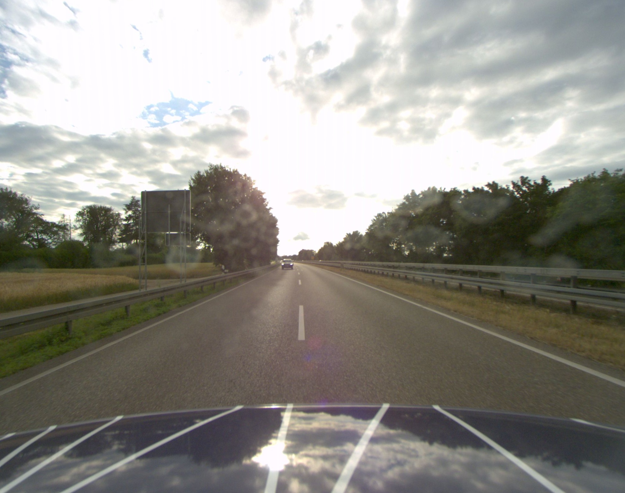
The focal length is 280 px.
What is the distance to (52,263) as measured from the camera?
35.5m

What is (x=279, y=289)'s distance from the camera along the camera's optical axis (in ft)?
50.7

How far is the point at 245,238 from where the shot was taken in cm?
3410

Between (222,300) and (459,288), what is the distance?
10.6 m

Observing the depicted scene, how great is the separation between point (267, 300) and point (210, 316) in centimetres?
339

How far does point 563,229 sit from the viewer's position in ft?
71.4

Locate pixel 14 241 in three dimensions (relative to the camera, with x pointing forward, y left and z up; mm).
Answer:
(33649, 38619, 615)

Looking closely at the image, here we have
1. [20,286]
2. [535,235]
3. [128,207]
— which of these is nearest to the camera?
[20,286]

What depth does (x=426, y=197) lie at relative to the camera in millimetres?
46248

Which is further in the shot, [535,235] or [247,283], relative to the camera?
[535,235]

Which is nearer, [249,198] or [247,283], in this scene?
[247,283]

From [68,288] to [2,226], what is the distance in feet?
88.7

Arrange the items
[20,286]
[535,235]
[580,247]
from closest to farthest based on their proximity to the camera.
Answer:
1. [20,286]
2. [580,247]
3. [535,235]

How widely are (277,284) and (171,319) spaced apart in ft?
35.0

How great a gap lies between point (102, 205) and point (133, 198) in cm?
1277

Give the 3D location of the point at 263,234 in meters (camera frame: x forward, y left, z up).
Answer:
(45.82, 8.29, 1.85)

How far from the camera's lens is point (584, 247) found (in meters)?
21.2

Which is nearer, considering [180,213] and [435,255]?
[180,213]

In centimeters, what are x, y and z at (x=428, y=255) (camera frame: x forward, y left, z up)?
(4860, -1887, -165)

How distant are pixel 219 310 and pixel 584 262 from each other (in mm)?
25101

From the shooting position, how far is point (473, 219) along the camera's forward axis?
2963 centimetres

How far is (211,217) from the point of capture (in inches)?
1025

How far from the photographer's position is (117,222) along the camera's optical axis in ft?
223
